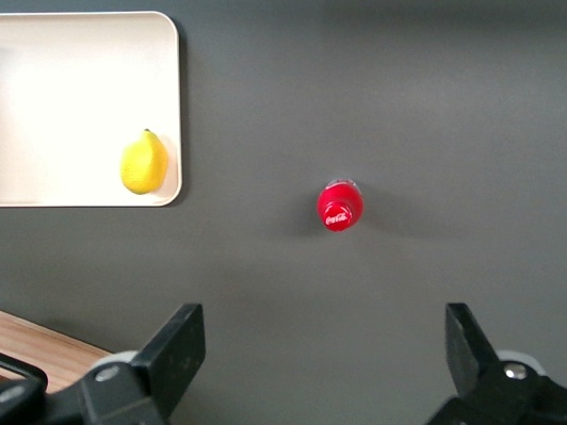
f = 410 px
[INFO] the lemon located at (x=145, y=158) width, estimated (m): 0.068
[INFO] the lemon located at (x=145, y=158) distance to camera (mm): 525
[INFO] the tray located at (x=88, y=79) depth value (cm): 56.5
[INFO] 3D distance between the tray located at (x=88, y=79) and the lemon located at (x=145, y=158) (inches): 6.1
